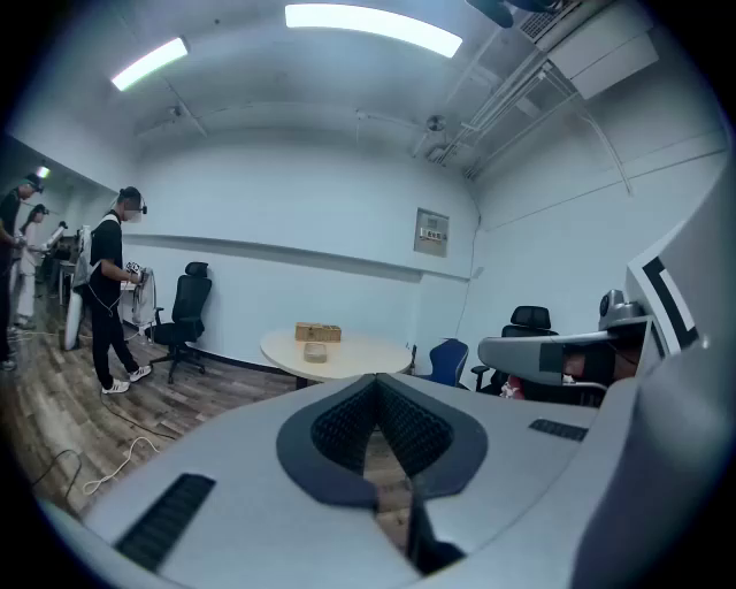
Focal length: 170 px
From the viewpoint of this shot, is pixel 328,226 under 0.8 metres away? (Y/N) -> N
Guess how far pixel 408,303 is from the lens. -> around 2.10 metres
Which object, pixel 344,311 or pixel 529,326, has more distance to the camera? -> pixel 344,311
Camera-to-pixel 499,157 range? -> around 1.59 metres
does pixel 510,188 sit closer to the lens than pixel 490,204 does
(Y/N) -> Y
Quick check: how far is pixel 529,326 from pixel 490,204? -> around 1.64 metres
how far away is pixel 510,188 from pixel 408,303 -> around 1.90 metres
